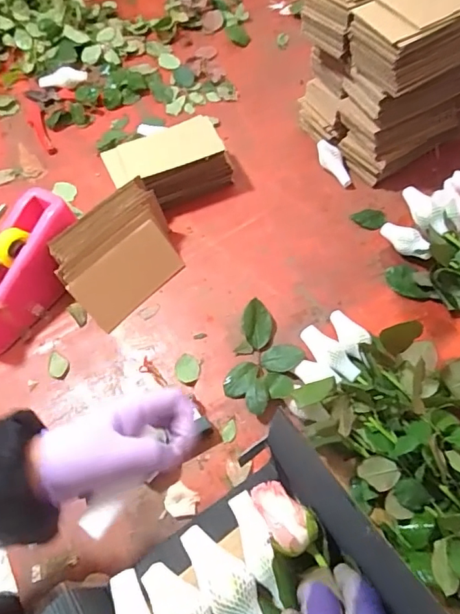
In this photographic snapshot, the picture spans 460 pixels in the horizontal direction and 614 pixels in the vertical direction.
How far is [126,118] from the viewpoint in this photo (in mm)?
820

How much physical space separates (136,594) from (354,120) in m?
0.607

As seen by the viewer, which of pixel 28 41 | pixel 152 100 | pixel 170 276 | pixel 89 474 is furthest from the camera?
pixel 28 41

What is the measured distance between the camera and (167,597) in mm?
332

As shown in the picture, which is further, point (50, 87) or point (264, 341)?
point (50, 87)

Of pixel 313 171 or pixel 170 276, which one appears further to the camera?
pixel 313 171

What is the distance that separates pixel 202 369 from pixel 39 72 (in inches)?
26.86

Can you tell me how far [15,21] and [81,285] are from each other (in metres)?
0.686

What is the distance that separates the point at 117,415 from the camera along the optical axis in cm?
36.1

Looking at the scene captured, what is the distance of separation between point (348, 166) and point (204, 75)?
0.337 m

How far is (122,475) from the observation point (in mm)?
352

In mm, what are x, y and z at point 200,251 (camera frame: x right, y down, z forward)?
(-41, -78, 675)

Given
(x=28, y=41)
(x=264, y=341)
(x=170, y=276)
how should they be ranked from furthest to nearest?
(x=28, y=41), (x=170, y=276), (x=264, y=341)

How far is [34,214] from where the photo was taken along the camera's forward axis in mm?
609

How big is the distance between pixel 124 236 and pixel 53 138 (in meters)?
0.319

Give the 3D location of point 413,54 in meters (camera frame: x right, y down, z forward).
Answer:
(0.206, -0.283, 0.523)

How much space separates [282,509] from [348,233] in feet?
1.436

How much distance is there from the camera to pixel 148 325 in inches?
24.30

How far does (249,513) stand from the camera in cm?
35.4

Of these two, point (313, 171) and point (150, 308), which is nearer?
point (150, 308)

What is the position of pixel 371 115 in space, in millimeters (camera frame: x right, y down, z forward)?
(181, -245, 599)

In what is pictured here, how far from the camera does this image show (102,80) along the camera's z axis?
870mm

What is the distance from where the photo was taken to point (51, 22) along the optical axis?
924 millimetres
